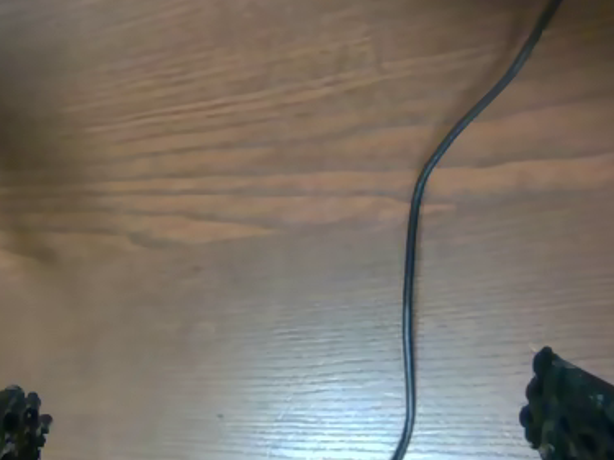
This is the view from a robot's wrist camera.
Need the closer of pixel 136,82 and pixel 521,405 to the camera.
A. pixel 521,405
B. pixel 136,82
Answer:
A
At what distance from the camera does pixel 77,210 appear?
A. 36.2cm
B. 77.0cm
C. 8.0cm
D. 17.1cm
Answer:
A
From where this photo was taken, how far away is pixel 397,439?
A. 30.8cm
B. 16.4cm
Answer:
A
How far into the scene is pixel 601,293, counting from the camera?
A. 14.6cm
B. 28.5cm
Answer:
B
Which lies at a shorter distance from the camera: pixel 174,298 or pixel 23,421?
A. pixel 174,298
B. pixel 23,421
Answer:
B
